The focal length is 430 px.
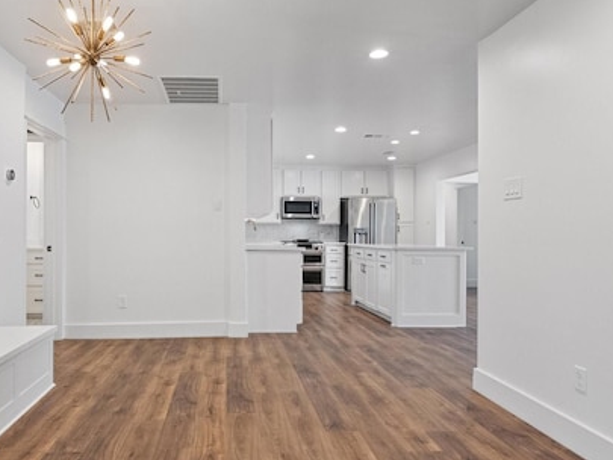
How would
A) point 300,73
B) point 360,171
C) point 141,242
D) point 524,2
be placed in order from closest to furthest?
point 524,2
point 300,73
point 141,242
point 360,171

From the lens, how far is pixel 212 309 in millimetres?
4390

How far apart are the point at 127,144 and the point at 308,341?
8.89 ft

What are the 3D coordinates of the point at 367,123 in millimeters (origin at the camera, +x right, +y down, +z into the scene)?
(706, -1310, 5421)

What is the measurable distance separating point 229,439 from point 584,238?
2.02 meters

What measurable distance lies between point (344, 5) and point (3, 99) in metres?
2.43

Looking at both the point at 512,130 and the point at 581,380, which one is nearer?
the point at 581,380

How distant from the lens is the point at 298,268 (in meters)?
4.73

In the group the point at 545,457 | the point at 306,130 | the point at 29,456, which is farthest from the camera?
the point at 306,130

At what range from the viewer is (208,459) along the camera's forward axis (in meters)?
1.97

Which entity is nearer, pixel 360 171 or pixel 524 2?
pixel 524 2

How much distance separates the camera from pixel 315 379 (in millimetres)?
3197

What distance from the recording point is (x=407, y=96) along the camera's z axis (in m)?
4.39

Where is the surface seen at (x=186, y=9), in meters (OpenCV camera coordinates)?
(-0.72, -1.31, 2.48)

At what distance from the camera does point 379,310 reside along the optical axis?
5.73m

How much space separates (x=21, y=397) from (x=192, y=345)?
1789 mm

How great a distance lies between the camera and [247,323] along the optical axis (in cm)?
447

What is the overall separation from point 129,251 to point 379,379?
2.67 meters

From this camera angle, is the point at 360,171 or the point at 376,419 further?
the point at 360,171

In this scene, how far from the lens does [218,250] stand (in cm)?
438

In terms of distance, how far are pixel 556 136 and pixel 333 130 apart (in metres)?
3.58

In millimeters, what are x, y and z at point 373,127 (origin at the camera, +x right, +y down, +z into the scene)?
(812, -1308, 5661)

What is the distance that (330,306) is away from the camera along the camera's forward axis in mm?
6557
